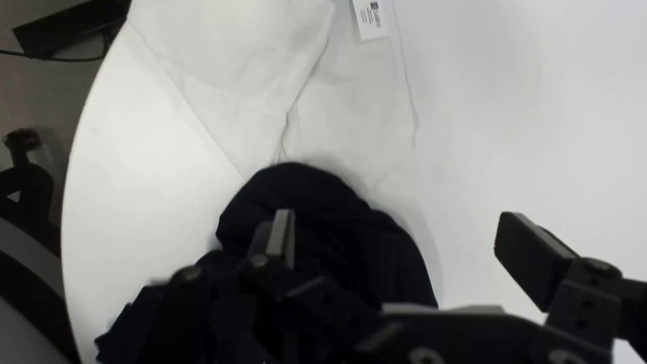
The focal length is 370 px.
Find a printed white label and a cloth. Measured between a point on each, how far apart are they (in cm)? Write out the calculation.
Printed white label: at (374, 31), depth ≈ 41.3 cm
Cloth: at (236, 49), depth ≈ 38.2 cm
Offset across the image ≈ 14.9 cm
Depth offset = 41.3 - 38.2 = 3.1 cm
Straight-line distance = √(offset across the image² + depth offset²) = √(14.9² + 3.1²) = 15.2 cm
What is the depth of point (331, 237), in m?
0.419
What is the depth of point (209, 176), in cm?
41.1
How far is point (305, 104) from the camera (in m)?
0.416
